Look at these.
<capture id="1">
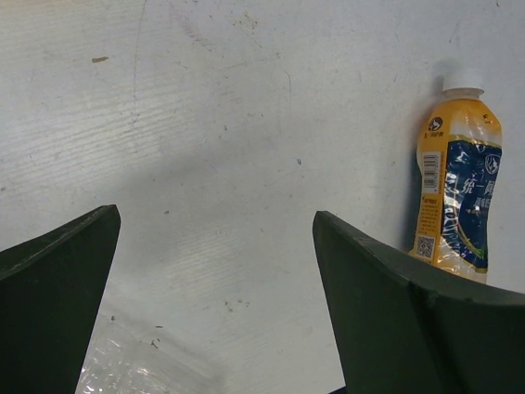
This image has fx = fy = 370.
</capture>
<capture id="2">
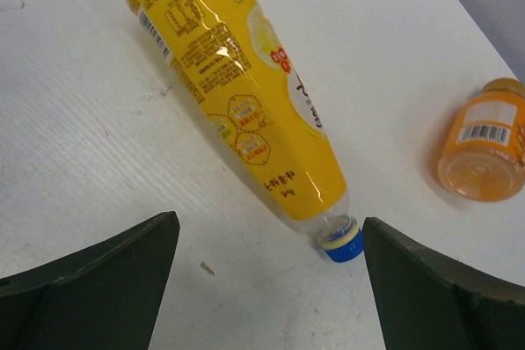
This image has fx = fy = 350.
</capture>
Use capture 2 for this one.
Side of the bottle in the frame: right.
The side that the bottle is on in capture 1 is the right.
